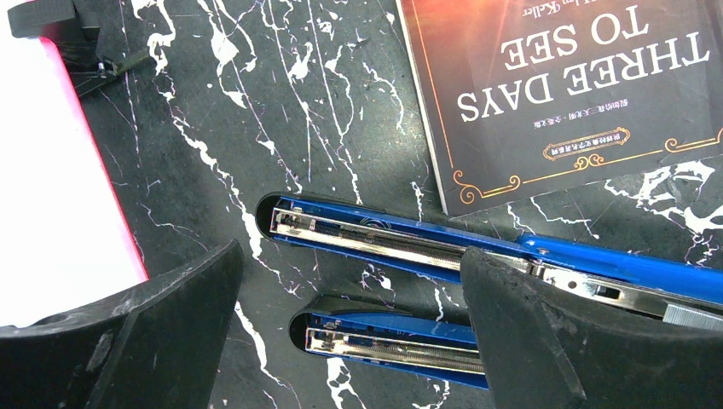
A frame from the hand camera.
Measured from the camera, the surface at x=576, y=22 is 169 mm away.
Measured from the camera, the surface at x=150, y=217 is 236 mm away.
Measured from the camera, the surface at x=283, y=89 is 209 mm away.
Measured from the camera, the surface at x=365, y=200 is 209 mm away.
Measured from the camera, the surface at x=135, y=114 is 228 mm away.
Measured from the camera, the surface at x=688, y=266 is 178 mm away.
